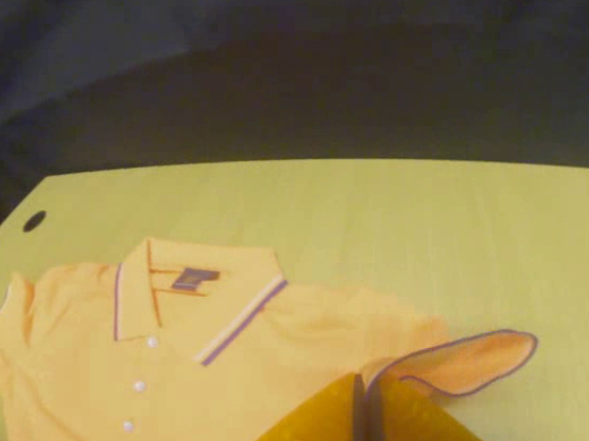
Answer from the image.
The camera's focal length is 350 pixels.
the orange polo shirt at 127,369 distance from viewpoint: 23.6 cm.
depth at the pale wooden table at 533,220: 28.4 cm.
the surface at 114,236-the surface at 530,74 closer to camera: The surface at 530,74.
